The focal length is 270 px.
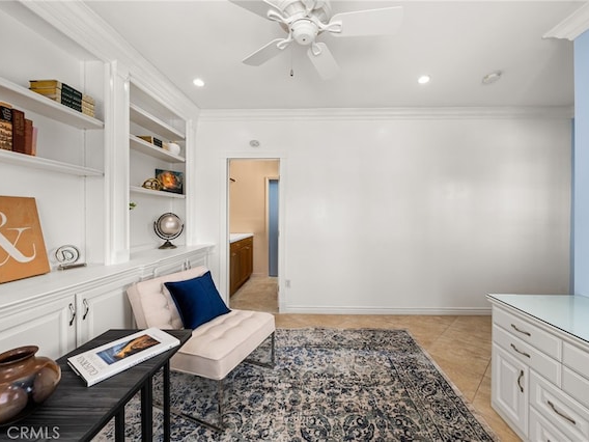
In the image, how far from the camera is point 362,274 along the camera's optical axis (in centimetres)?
337

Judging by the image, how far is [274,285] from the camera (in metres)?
4.80

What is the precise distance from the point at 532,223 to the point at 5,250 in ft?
15.9

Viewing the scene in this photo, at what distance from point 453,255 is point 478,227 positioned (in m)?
0.47

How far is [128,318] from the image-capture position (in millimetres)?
2061

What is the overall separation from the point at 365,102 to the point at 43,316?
130 inches

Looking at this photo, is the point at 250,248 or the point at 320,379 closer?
the point at 320,379

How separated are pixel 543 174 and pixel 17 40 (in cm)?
504

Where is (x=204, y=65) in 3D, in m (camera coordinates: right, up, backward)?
(-0.80, 1.41, -2.47)

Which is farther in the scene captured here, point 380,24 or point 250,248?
point 250,248

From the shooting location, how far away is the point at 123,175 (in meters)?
2.23

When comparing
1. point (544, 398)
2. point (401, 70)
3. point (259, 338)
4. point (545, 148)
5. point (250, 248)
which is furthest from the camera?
point (250, 248)

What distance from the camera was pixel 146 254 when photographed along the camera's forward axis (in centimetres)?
260

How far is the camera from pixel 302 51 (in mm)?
2155

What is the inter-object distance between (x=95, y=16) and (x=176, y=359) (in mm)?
2323

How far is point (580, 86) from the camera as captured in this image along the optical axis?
157cm

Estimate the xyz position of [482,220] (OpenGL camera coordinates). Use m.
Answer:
(2.39, 0.01, -3.23)

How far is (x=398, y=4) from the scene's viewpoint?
1.64 meters

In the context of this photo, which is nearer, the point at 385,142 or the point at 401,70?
the point at 401,70

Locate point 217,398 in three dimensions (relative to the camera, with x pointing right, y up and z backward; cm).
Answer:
(-52, -121, -184)

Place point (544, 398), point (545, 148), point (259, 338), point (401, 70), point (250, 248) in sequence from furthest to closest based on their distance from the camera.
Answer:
1. point (250, 248)
2. point (545, 148)
3. point (401, 70)
4. point (259, 338)
5. point (544, 398)

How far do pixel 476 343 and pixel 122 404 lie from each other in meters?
2.92

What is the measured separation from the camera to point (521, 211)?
318 cm
